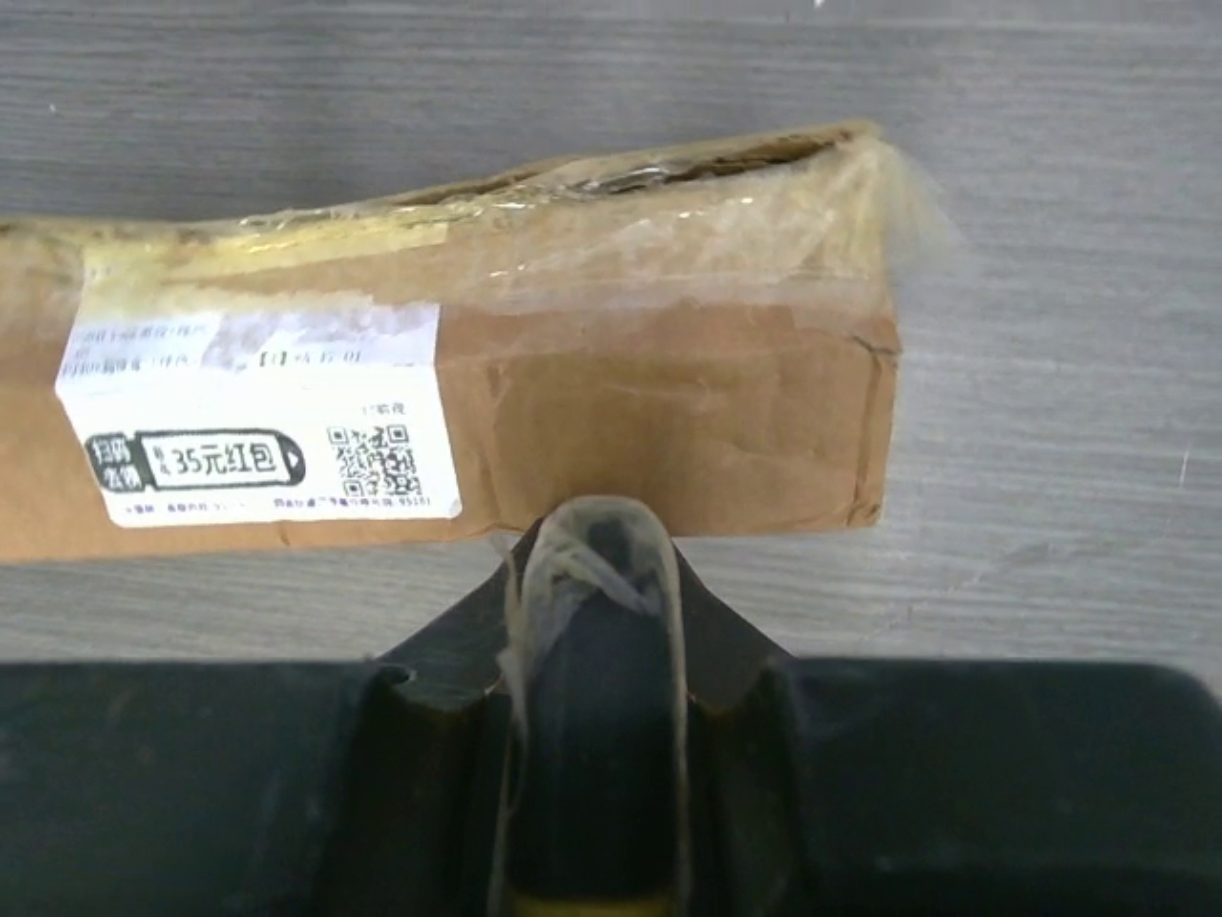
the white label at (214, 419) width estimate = 4.1 centimetres
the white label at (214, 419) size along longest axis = 7.4 centimetres
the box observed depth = 14.3 centimetres
